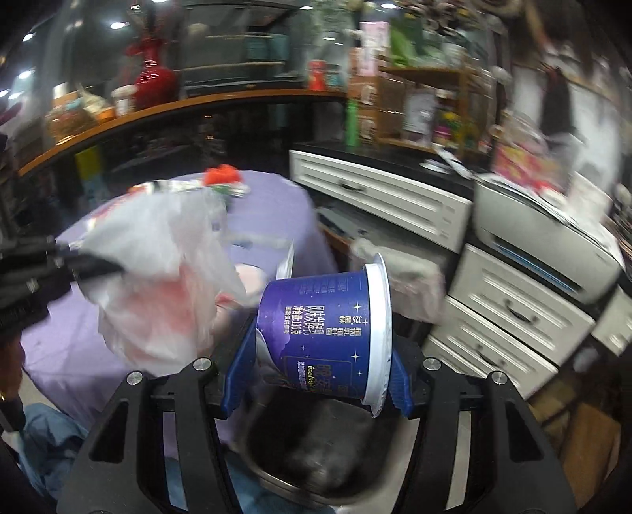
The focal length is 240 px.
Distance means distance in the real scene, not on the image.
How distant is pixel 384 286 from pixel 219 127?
258.8cm

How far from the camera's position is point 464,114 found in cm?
52.1

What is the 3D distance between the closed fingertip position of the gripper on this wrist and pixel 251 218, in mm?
321

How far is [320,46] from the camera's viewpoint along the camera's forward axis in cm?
105.8

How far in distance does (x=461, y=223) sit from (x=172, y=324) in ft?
1.991

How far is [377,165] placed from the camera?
0.688m

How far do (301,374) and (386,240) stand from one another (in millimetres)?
791

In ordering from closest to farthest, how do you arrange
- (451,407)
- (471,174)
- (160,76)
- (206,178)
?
(451,407) → (206,178) → (471,174) → (160,76)

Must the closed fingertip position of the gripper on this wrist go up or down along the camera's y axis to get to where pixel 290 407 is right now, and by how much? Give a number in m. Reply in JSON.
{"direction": "down", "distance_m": 0.288}

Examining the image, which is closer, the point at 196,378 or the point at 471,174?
the point at 196,378

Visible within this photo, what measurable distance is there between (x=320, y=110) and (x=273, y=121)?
0.764 m

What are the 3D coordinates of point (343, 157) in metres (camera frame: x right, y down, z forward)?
(0.093, -0.338, 0.790)

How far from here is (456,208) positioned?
51.7 cm

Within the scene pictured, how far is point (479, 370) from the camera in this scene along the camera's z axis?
569mm

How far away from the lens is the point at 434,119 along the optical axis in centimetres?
66.7

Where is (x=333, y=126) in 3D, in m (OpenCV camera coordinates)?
(0.106, -0.784, 1.333)

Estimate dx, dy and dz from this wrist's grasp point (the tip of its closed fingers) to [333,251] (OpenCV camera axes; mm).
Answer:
(71, -53, 900)

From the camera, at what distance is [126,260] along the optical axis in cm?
10.3

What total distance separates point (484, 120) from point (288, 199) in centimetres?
72.8

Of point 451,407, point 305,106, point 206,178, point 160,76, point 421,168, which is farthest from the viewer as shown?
point 305,106

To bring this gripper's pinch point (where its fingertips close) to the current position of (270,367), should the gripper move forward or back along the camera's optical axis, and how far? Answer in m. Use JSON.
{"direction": "back", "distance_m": 0.023}

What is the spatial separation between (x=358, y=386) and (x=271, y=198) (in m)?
0.447

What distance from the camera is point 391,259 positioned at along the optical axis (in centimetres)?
73.2

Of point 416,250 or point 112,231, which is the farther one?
point 416,250

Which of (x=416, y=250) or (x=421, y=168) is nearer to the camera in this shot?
(x=421, y=168)

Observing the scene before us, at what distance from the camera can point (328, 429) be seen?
491 millimetres

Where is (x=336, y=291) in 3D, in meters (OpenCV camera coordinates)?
(0.009, 0.016, 0.109)
